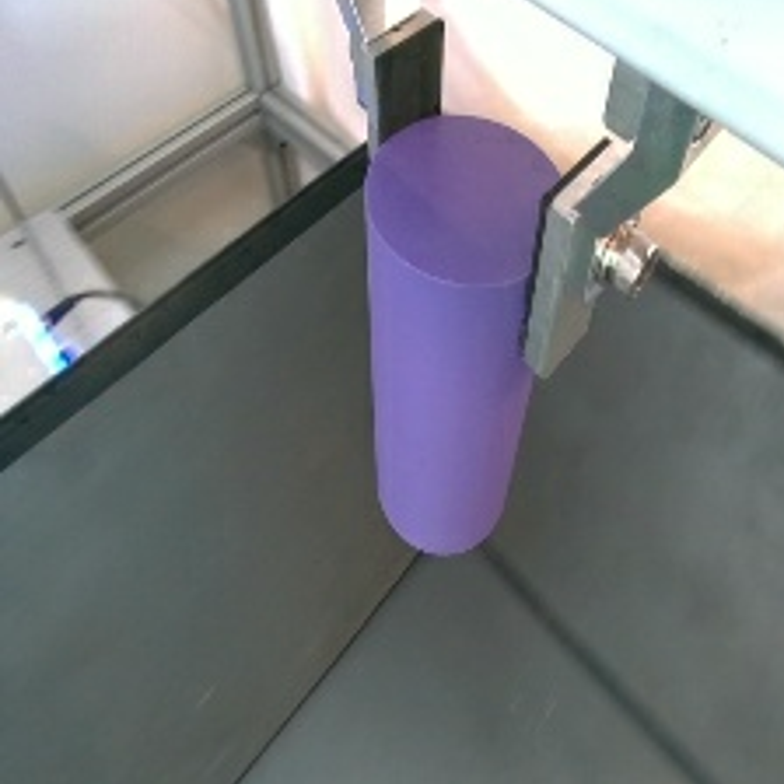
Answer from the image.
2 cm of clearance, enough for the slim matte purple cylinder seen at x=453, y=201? No.
